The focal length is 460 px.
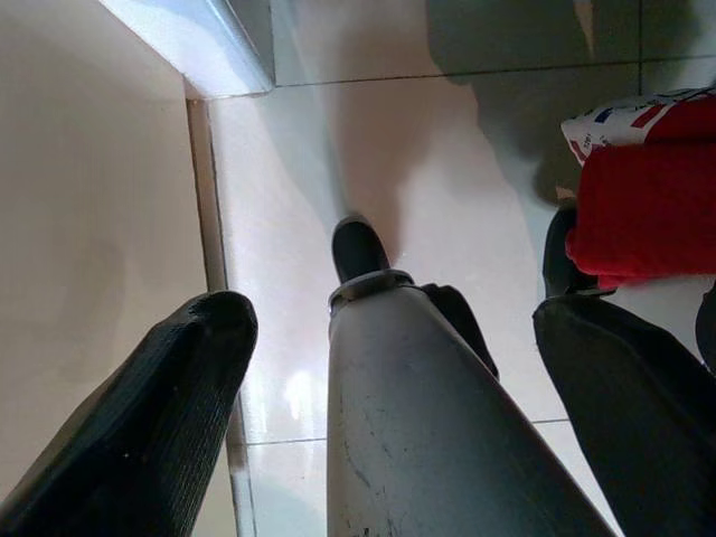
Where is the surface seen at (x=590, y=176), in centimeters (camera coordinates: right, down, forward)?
(19.0, -7.6, 37.5)

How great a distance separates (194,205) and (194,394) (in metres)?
0.537

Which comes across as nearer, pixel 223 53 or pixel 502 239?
pixel 223 53

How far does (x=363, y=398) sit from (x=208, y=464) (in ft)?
0.229

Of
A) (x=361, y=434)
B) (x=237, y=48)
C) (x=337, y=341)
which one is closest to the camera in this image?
(x=361, y=434)

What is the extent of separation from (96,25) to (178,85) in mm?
168

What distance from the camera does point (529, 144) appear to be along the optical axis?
0.588 meters

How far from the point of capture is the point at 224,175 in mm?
589

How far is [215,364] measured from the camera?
3.16 inches

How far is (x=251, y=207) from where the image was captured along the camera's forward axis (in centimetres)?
59.6

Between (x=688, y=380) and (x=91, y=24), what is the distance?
40.9 cm

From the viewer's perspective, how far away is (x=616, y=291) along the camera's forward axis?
39.7cm

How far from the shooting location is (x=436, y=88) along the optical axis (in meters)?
0.575

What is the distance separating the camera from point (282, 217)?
0.599 meters

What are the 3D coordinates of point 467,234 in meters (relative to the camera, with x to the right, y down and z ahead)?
(0.140, -0.044, 0.607)

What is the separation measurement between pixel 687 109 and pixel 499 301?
34.6 centimetres

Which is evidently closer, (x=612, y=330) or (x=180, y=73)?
(x=612, y=330)

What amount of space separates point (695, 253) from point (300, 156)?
43.8 cm

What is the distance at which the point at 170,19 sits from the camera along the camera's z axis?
0.357 metres

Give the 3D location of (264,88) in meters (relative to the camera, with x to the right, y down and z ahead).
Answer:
(-0.122, -0.220, 0.554)

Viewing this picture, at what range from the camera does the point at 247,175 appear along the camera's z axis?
0.589 m

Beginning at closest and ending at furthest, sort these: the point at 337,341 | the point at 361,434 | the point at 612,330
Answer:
the point at 612,330, the point at 361,434, the point at 337,341

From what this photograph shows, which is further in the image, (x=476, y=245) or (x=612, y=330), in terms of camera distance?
(x=476, y=245)
